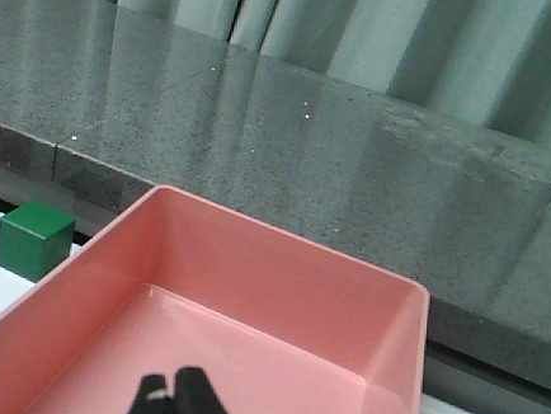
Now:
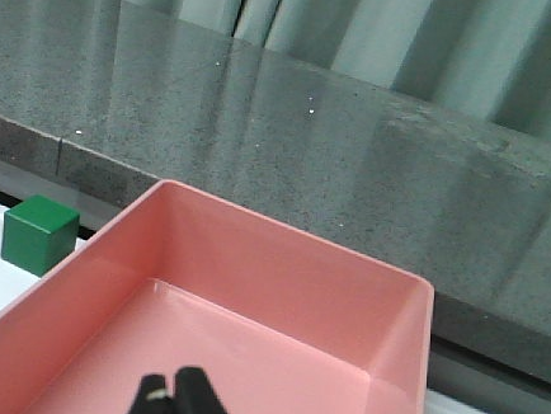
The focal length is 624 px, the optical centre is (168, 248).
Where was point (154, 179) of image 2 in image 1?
[149, 185]
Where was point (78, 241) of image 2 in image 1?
[73, 247]
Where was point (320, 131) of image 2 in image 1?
[315, 136]
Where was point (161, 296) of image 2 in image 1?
[157, 301]
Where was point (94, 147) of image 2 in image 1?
[90, 153]
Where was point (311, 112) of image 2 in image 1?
[307, 117]
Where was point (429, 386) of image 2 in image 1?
[425, 391]
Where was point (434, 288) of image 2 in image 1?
[430, 293]
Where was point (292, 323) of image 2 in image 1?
[288, 328]
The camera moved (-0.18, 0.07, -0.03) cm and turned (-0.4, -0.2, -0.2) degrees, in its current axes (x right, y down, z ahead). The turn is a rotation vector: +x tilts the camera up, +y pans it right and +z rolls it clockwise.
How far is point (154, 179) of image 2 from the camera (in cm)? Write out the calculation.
Same point in image 1: (149, 185)
Lens distortion: small
Without the rotation = (149, 185) rotated by (0.4, 0.2, 0.2) degrees = (151, 181)
Parallax in x = 151 − 154 = -3 px, too small to triangulate
Depth by eye ≈ 55.8 cm
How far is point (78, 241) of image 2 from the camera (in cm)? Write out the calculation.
Same point in image 1: (73, 247)
Lens distortion: small
Without the rotation = (73, 247) rotated by (0.4, 0.2, 0.2) degrees = (75, 242)
Parallax in x = 75 − 78 = -3 px, too small to triangulate
Depth by eye ≈ 60.0 cm
